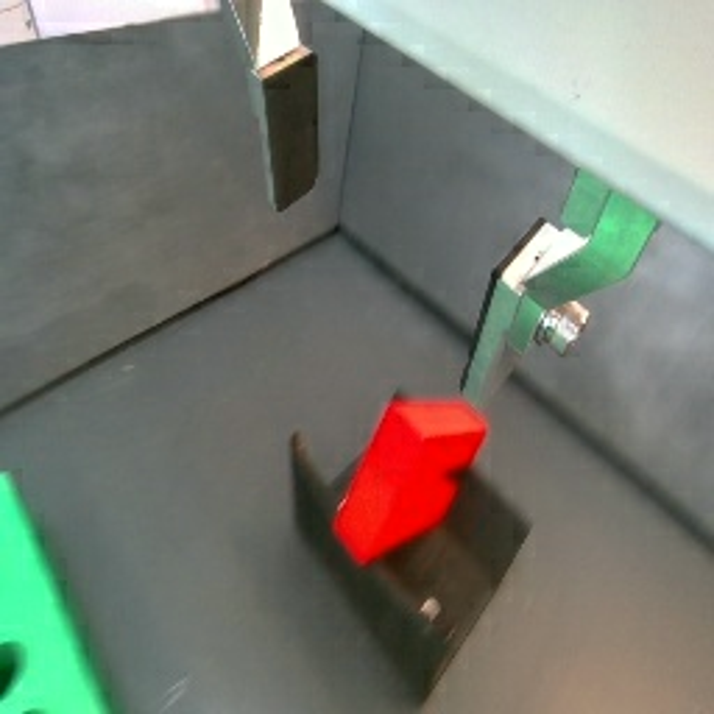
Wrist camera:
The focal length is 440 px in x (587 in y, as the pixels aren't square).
- Pixel (464, 659) and pixel (684, 299): which of them is farther from the lens?
- Pixel (684, 299).
- Now find how far pixel (350, 252) is from pixel (464, 659). Measure in mm.
- Around 346 millimeters.
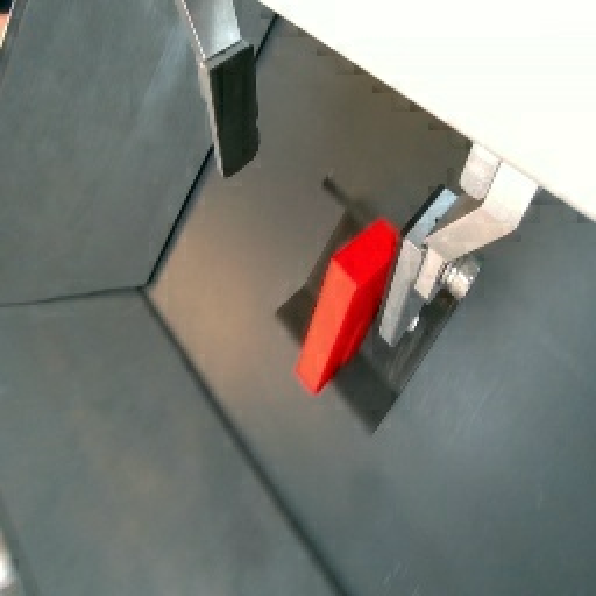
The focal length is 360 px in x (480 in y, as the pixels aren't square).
- Pixel (119, 98) and pixel (487, 545): which of them is farther from the lens?
- Pixel (119, 98).
- Now find how far pixel (294, 268) is from pixel (462, 396). Measure in mm.
- Around 180 millimeters.
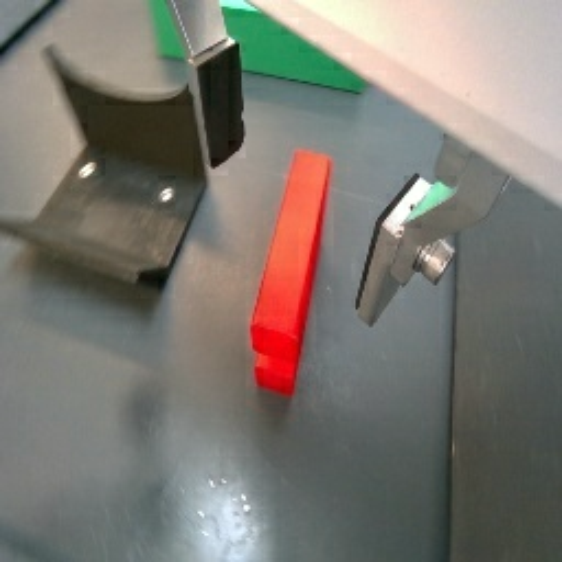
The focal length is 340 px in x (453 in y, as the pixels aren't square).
- Pixel (394, 58) and pixel (198, 442): which of them is farther from the lens?
- Pixel (198, 442).
- Now find how far pixel (341, 255) is from pixel (444, 376). Measure in mm.
- Around 96 millimeters.
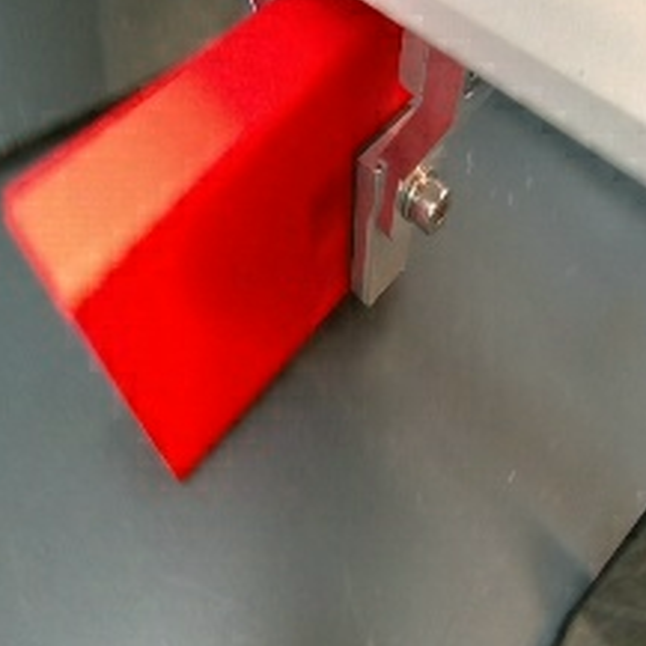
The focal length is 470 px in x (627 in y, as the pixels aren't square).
- Pixel (382, 105) and pixel (468, 189): which of them is farther from the lens?
- Pixel (468, 189).
- Now find how far pixel (382, 105) is from pixel (299, 415). Measure in mm.
- Around 67 millimeters.
